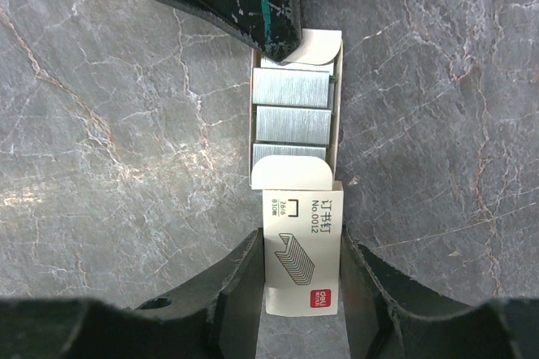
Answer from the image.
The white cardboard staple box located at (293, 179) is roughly 2.9 cm across.
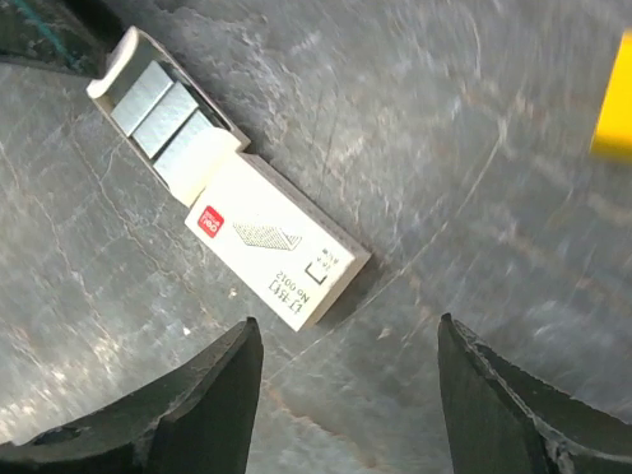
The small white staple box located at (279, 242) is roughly 3.3 cm across.
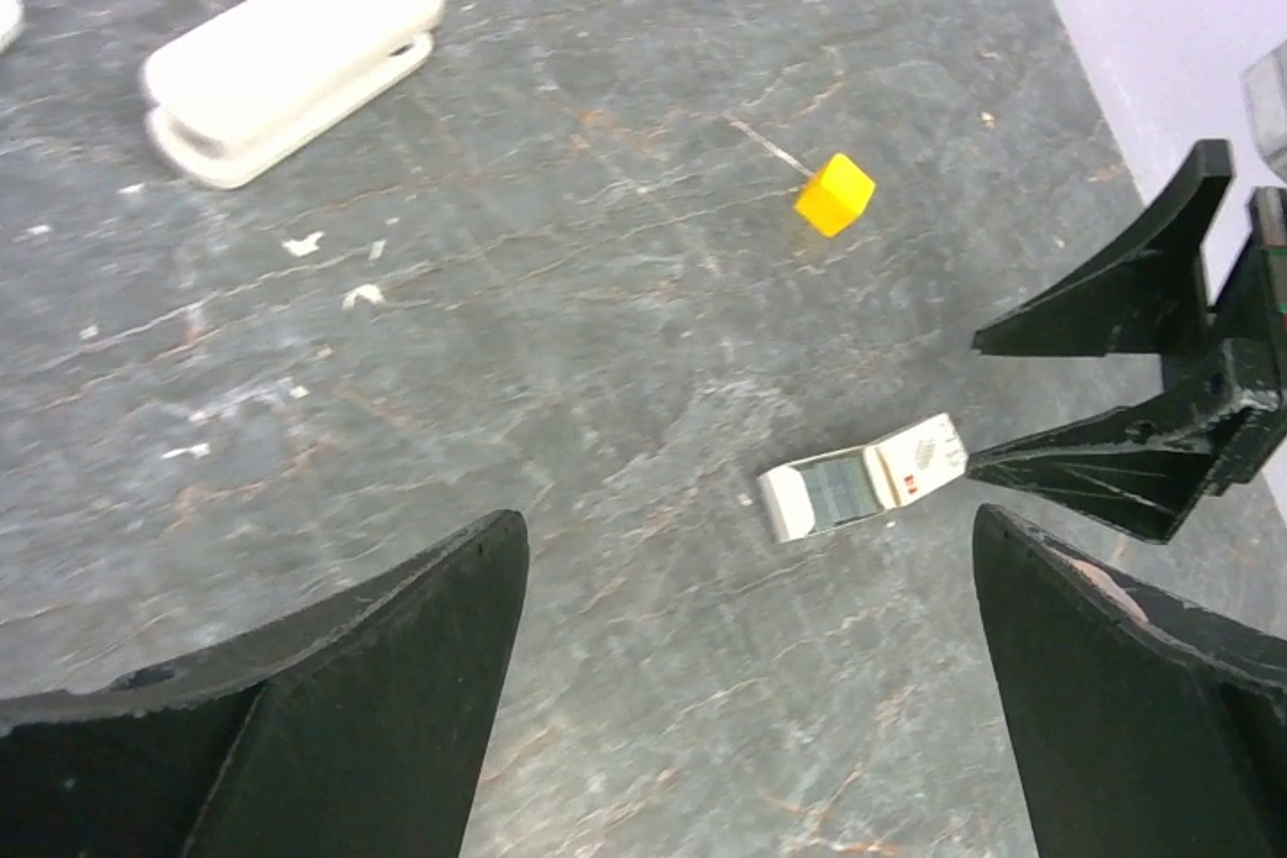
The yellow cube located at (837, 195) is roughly 3.5 cm across.
